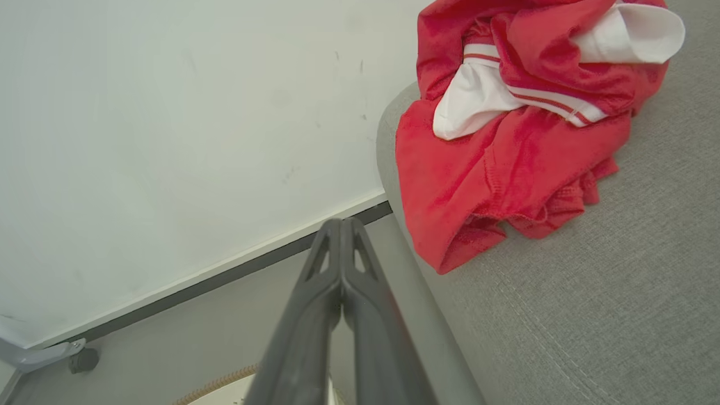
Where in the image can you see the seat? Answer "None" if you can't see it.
x=675, y=276
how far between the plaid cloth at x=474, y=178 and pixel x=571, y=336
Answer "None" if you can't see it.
None
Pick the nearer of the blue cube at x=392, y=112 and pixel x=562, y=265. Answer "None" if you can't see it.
None
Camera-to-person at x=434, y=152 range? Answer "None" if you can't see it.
None
